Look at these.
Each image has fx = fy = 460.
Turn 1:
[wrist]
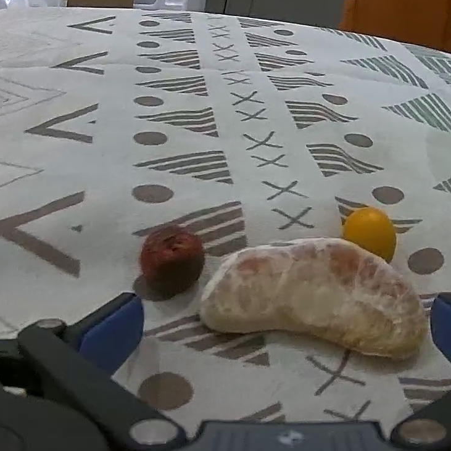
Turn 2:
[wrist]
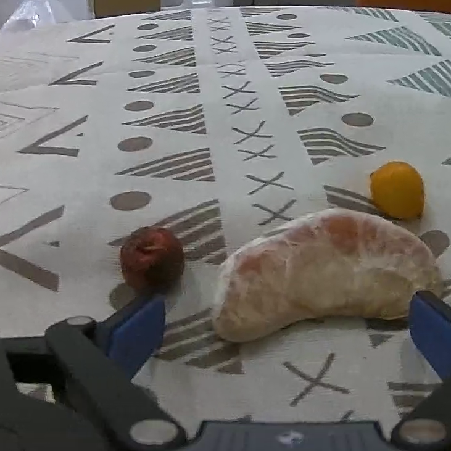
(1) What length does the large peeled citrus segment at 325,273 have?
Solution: Around 82 millimetres, longest side.
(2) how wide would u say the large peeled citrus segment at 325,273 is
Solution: I'd put it at 39 millimetres.
